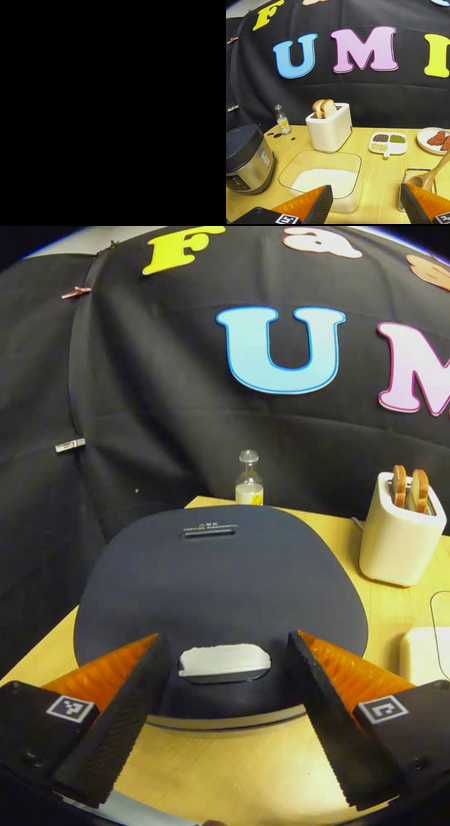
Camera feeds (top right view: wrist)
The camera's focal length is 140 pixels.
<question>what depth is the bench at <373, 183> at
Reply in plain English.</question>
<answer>Approximately 343 mm.</answer>
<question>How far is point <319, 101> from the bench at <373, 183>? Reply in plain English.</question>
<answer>About 392 mm apart.</answer>
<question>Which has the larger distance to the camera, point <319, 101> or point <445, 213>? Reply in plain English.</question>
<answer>The farther one is point <319, 101>.</answer>
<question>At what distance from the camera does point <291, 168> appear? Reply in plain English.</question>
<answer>Maybe 364 mm.</answer>
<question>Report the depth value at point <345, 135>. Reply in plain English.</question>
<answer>Looks like 608 mm.</answer>
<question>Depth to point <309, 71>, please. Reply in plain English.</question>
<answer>758 mm.</answer>
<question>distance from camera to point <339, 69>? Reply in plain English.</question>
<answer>About 715 mm.</answer>
